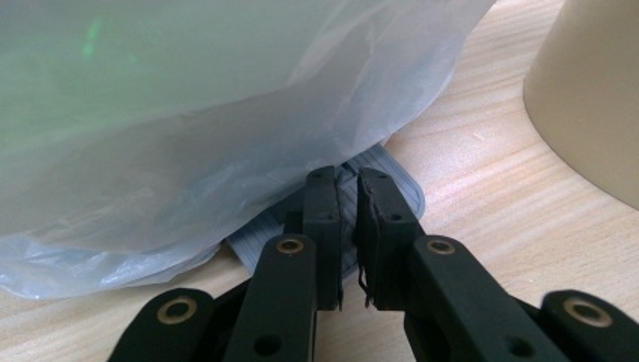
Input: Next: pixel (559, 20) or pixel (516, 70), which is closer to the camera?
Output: pixel (559, 20)
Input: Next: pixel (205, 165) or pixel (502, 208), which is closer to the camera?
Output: pixel (205, 165)
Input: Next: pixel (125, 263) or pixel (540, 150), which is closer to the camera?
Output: pixel (125, 263)
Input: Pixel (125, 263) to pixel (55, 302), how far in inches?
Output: about 2.1 inches
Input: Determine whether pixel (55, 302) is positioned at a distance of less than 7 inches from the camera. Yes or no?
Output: yes
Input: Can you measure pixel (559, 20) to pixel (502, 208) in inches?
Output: about 3.3 inches
